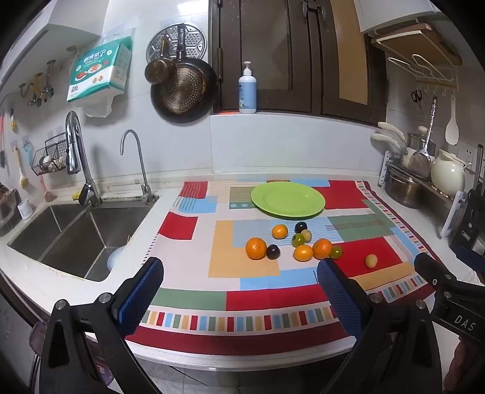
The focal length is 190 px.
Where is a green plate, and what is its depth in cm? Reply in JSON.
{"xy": [288, 199], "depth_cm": 54.7}
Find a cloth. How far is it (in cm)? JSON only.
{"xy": [193, 291], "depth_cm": 27.9}
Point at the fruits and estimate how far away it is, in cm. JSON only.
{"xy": [299, 240], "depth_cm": 36.1}
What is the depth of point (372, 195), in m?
0.579
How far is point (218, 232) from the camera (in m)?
0.425
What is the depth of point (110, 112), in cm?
48.4
